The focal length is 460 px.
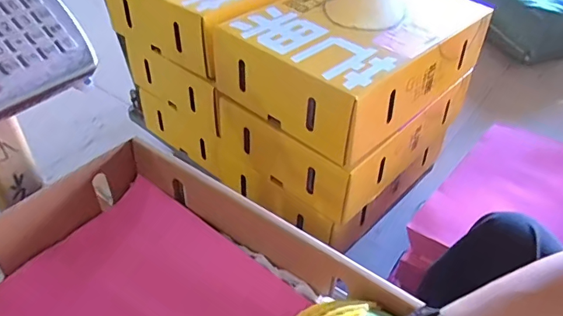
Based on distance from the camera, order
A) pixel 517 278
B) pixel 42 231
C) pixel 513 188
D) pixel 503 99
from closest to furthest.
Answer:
pixel 517 278 < pixel 42 231 < pixel 513 188 < pixel 503 99

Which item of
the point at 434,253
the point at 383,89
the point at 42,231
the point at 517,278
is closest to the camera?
the point at 517,278

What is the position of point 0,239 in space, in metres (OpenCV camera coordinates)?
(-0.302, 0.088, 0.516)

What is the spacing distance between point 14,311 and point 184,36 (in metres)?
0.48

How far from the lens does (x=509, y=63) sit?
159.2 cm

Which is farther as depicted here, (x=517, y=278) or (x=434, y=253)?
(x=434, y=253)

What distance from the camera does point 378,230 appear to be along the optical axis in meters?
1.12

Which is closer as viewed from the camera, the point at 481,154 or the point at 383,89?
the point at 383,89

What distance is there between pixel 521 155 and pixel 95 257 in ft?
2.38

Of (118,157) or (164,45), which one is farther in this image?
(164,45)

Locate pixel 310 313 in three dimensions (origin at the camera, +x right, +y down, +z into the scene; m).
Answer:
(0.028, 0.149, 0.437)

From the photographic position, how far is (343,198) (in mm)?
700

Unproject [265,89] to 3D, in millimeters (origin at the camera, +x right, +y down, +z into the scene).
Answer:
(-24, -105, 702)

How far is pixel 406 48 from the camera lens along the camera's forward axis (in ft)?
2.25

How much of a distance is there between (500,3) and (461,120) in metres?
0.73

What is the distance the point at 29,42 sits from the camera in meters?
0.51

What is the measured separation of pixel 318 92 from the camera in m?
0.62

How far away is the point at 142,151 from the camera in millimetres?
591

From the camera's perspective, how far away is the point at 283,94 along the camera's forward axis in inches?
26.60

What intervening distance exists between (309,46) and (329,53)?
33 mm

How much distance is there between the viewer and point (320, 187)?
723mm

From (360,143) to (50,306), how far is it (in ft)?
1.39

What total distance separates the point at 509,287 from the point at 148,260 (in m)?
0.39
